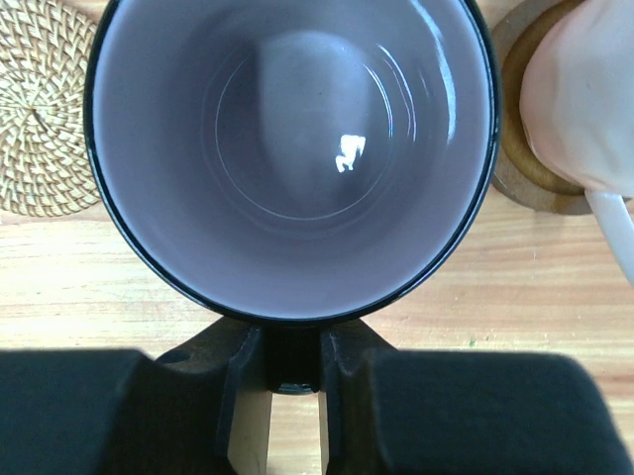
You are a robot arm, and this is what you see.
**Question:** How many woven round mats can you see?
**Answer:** One

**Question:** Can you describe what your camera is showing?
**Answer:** My gripper is at a greyish-purple cup with a dark rim, on a light wooden surface with a woven round mat on one side and a pale pink cup on a round coaster on the other.

**Question:** What's the camera depth reading for the point at (x=525, y=183)? I need it in metres. Digits only.
**Answer:** 0.187

**Question:** Guess how far the pale pink cup at (x=584, y=99) is from the lens. I need it in metres. Digits only.
**Answer:** 0.131

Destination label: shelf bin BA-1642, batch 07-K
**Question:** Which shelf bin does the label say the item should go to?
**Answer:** It should go to shelf bin BA-1642.

**Question:** quick check: the greyish-purple cup at (x=297, y=148) or pixel (x=139, y=44) closer to cam?
**Answer:** pixel (x=139, y=44)

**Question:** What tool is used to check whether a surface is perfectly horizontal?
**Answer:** A spirit level

